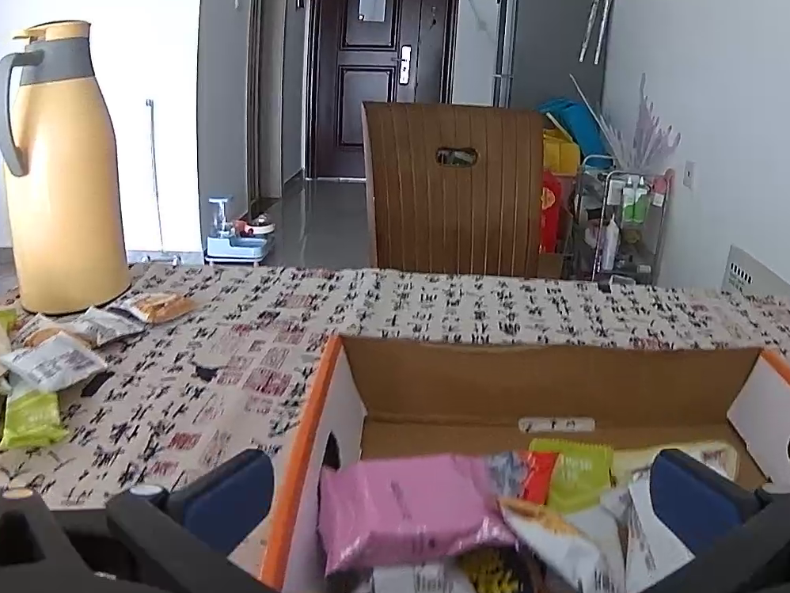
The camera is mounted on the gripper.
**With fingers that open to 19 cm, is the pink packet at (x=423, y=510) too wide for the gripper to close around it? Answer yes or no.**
No.

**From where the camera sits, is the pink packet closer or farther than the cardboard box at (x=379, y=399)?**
closer

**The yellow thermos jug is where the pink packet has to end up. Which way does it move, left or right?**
left

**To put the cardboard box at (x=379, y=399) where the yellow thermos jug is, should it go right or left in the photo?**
left

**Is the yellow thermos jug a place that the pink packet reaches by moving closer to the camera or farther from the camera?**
farther

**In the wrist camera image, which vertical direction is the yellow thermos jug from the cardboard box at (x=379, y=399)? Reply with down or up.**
up

